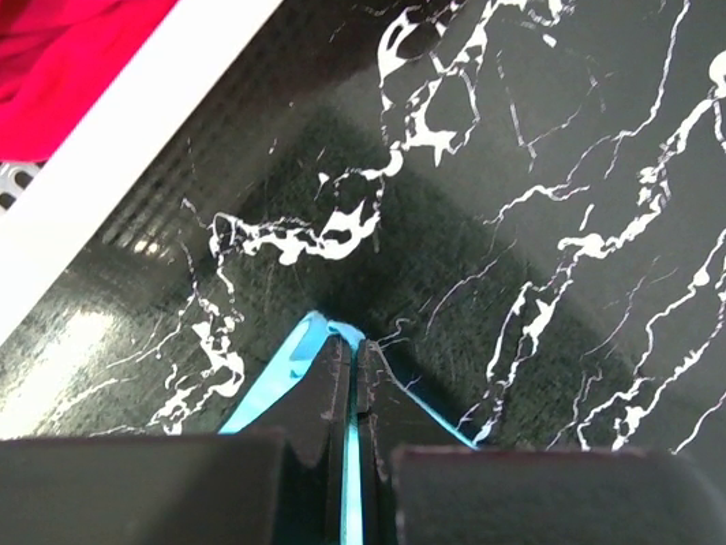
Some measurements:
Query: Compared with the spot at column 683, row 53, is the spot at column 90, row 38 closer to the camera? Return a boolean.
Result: True
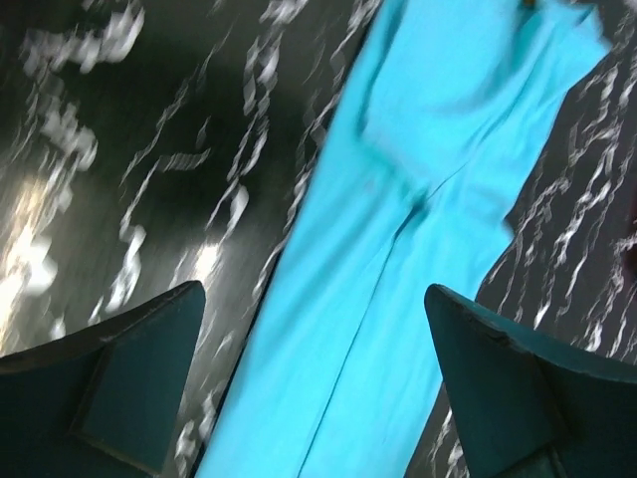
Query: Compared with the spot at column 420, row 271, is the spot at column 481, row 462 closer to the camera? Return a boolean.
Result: True
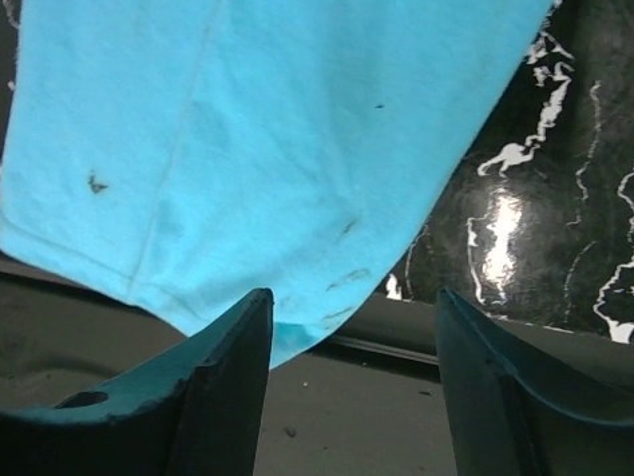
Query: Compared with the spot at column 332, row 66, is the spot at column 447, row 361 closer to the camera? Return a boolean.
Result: True
